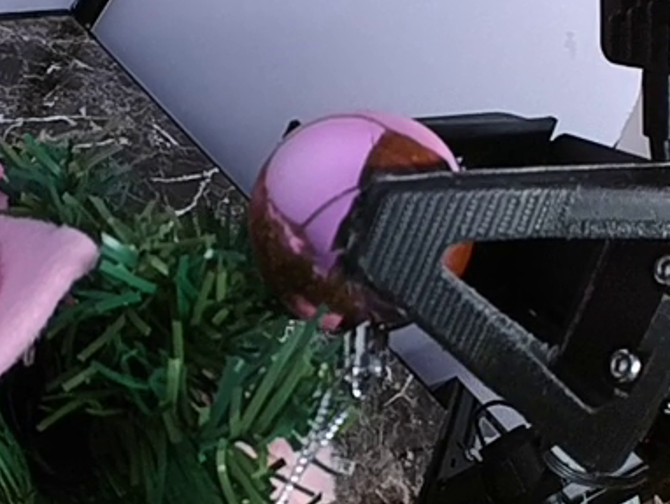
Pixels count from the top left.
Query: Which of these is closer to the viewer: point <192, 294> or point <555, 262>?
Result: I'd say point <192, 294>.
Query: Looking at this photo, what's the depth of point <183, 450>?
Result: Looks like 0.109 meters.
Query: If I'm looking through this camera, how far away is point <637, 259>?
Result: The camera is 0.113 meters from point <637, 259>.
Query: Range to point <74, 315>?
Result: Approximately 0.108 meters.
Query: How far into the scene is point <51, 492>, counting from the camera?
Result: Its depth is about 0.107 meters.
